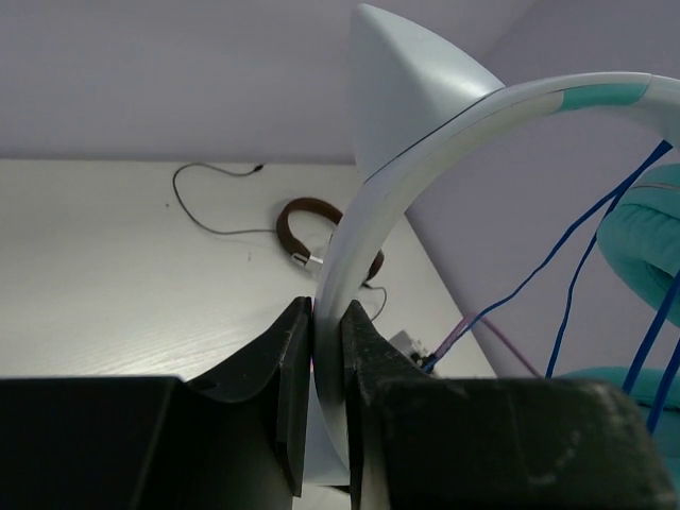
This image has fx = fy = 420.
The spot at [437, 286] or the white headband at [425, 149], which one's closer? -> the white headband at [425, 149]
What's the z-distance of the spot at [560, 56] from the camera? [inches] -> 28.4 in
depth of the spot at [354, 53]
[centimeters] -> 12.5 cm
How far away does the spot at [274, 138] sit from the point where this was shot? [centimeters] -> 75.0 cm
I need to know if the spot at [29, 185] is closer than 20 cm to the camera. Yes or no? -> no
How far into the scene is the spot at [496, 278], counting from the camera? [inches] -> 34.5 in
